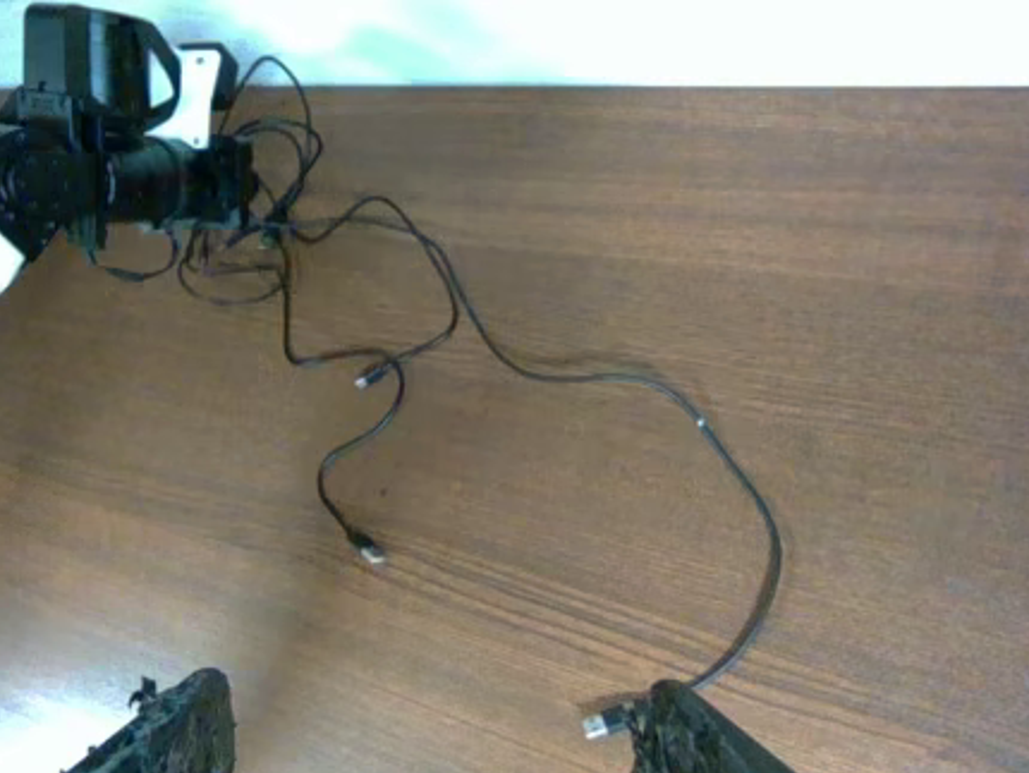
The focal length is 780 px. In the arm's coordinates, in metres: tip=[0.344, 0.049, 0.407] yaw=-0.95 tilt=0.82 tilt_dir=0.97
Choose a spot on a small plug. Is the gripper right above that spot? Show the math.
Small plug: pixel (611, 721)
Where the gripper would land: (681, 698)
Gap right in the picture ≈ -0.042 m
Gap up in the picture ≈ -0.014 m
Picture right, in the arm's axes = (cos(yaw), sin(yaw)) = (cos(-0.95), sin(-0.95)) = (0.582, -0.813)
Picture up, in the arm's axes = (-sin(yaw), cos(yaw)) = (0.813, 0.582)
Move = gap right · picture right + gap up · picture up = -0.042 · (0.582, -0.813) + (-0.014) · (0.813, 0.582) = (-0.036, 0.026) m
New position = tip + move = (0.344, 0.049) + (-0.036, 0.026) = (0.308, 0.075) m
Distance to move = √((-0.036)² + 0.026²) = 0.044 m
Lined up (within 0.02 m)? 0.044 ≥ 0.02, so no
